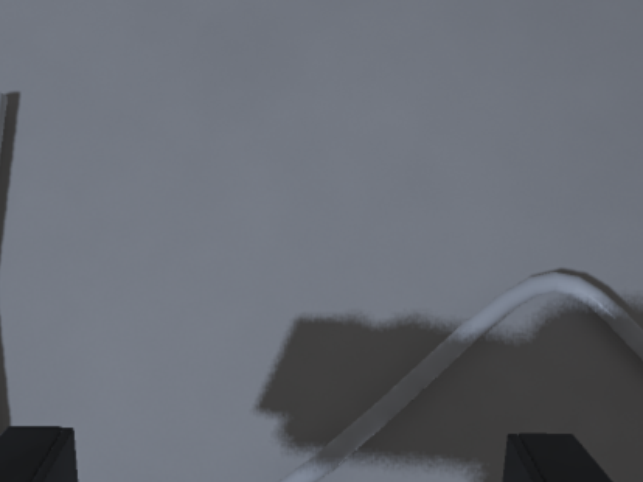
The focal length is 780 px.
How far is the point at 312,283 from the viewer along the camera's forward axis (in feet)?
0.683

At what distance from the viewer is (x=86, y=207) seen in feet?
0.705

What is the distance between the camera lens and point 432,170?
224mm

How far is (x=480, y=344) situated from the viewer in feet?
0.666

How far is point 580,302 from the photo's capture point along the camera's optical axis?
0.686ft

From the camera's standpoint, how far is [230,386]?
0.195 meters

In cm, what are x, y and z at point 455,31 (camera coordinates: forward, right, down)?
(24.6, 4.1, -6.4)

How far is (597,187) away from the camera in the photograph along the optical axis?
224 mm

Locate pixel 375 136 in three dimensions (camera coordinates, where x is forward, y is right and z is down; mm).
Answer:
(228, 15, -30)

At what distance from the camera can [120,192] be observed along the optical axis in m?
0.217

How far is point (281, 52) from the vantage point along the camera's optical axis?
240 millimetres

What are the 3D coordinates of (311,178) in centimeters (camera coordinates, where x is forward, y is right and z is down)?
(22.2, -0.3, -1.8)
